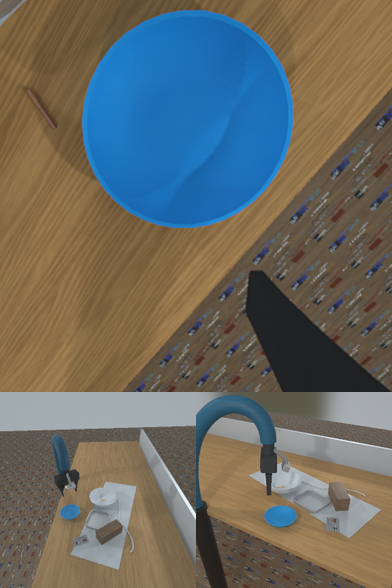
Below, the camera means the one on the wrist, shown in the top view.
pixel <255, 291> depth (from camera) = 9.9 cm.
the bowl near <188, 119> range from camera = 21.9 cm.
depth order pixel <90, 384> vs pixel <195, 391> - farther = Pixel <195, 391>.
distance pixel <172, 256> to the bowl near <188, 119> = 11.3 cm.
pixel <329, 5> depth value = 21.7 cm.
